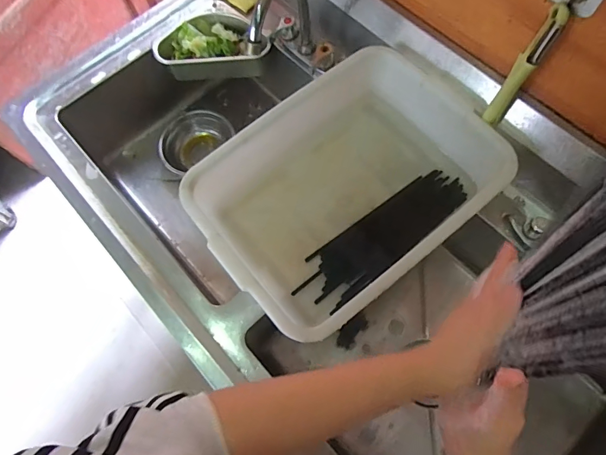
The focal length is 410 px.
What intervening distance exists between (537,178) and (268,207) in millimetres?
412

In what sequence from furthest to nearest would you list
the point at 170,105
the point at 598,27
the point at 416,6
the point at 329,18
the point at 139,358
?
the point at 139,358, the point at 170,105, the point at 329,18, the point at 416,6, the point at 598,27

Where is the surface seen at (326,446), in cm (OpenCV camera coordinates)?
(3.2, 29.7, 55.9)

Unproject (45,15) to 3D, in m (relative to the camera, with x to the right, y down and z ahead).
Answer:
(-0.773, -0.637, 1.237)

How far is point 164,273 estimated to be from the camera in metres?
0.634

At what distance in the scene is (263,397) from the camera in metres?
0.345

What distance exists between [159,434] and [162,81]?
2.446 ft

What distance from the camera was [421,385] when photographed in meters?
0.346

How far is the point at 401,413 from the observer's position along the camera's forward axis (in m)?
0.722

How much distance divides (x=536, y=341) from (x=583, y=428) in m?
0.527

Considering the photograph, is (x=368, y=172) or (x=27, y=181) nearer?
(x=368, y=172)

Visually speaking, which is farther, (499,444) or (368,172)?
(368,172)

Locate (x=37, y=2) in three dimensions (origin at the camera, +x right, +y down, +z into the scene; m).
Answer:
(-0.774, -0.653, 1.198)

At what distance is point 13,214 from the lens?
1409mm

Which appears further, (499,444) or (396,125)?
(396,125)

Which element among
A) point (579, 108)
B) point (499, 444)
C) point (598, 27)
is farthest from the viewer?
point (579, 108)

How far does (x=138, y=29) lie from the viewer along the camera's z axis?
2.610ft

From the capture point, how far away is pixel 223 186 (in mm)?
622

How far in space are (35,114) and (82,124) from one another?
77 millimetres

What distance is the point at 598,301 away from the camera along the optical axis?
0.261 meters

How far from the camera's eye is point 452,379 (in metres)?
0.334

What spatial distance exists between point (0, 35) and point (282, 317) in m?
1.231

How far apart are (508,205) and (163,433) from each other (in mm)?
582
